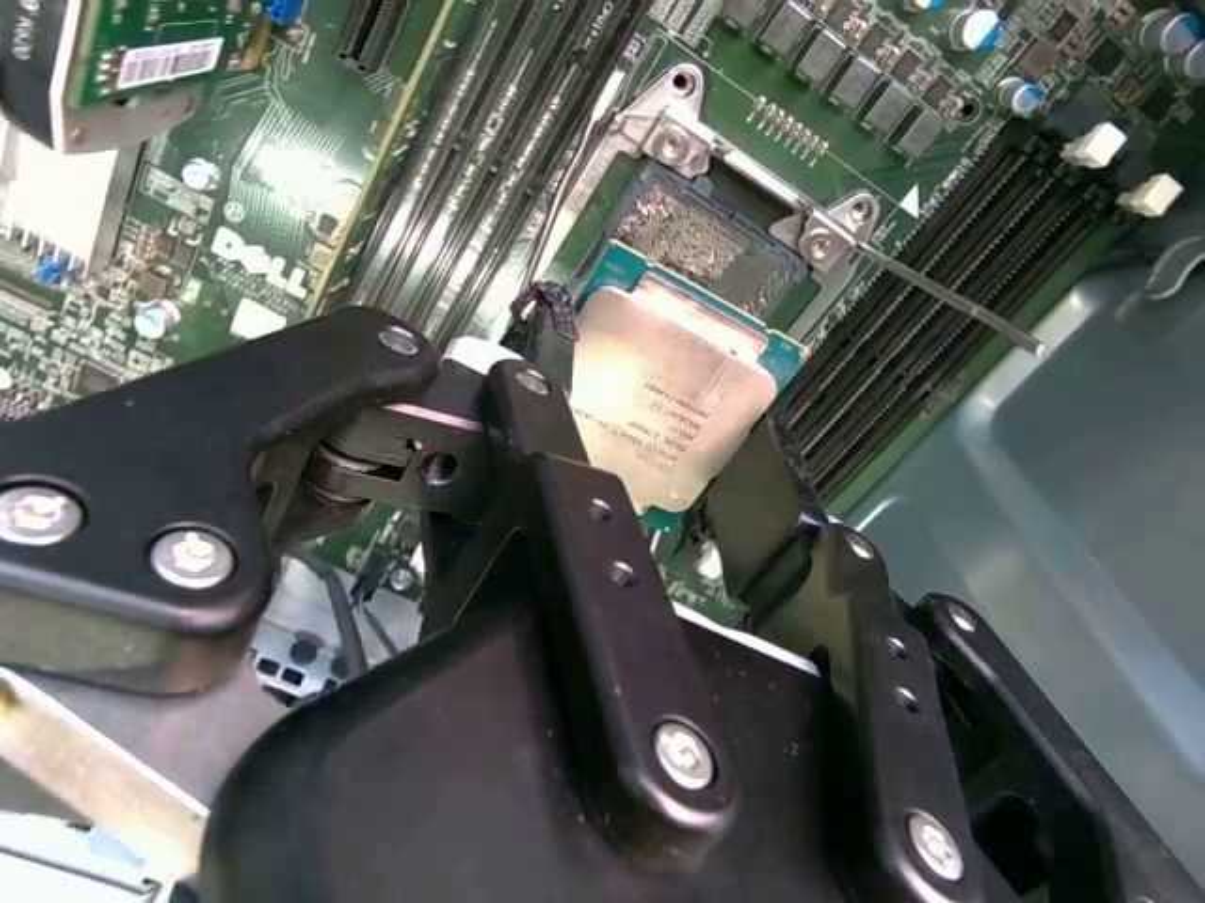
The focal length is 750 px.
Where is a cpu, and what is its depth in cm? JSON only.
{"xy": [669, 405], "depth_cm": 15.2}
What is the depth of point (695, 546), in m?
0.234
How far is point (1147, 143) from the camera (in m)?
0.179
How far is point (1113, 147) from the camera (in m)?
0.166
